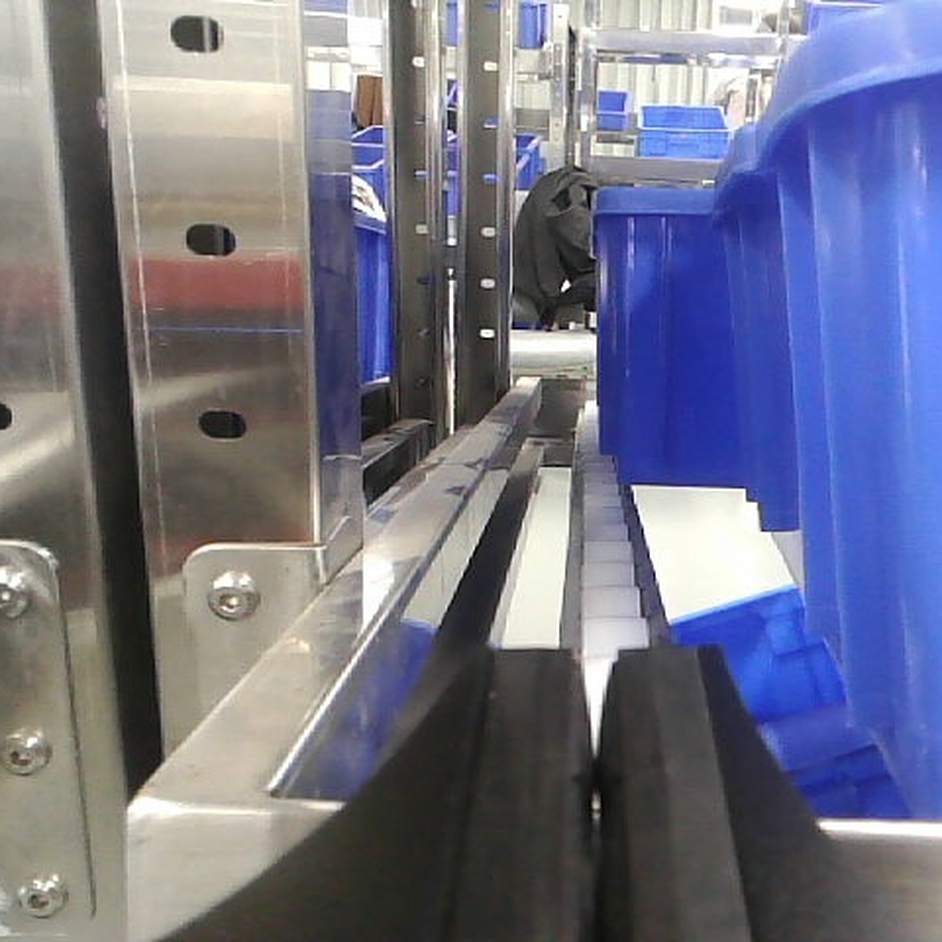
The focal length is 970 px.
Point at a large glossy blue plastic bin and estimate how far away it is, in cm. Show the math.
Position in the image: (666, 332)
Edge pixels: (657, 190), (673, 484)
Size in pixels = √((673 − 657)² + (484 − 190)²) = 294 px
Actual size ≈ 17.1 cm
Depth = focal length × actual size ÷ size in pixels = 970 × 17.1 ÷ 294 = 56.4 cm
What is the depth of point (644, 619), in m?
0.347
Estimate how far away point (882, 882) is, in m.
0.185
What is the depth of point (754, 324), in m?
0.400
